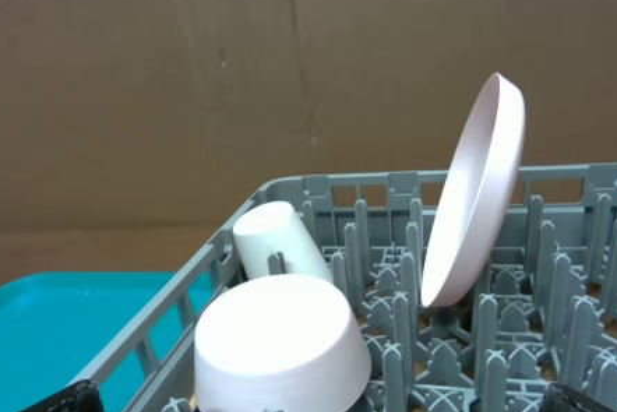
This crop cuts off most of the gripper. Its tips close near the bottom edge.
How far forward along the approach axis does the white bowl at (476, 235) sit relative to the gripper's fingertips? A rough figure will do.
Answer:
Around 7 in forward.
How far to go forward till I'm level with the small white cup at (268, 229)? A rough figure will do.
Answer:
Still 11 in.
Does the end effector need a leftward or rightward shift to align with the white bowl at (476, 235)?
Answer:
Going by the photo, right.
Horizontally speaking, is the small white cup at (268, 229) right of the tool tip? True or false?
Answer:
false
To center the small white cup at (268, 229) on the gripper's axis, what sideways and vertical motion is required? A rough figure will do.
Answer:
Shift 2 in left and 3 in down.
